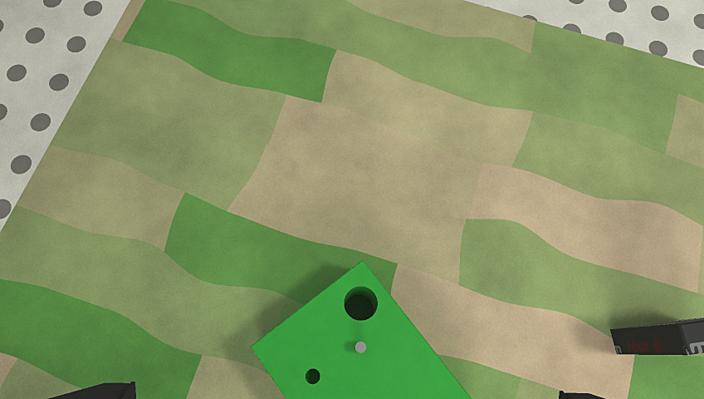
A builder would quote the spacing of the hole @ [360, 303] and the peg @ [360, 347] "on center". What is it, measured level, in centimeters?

2.1

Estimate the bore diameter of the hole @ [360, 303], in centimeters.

1.7

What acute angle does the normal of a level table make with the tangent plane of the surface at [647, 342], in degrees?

0

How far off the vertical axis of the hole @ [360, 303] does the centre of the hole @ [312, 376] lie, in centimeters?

4.1

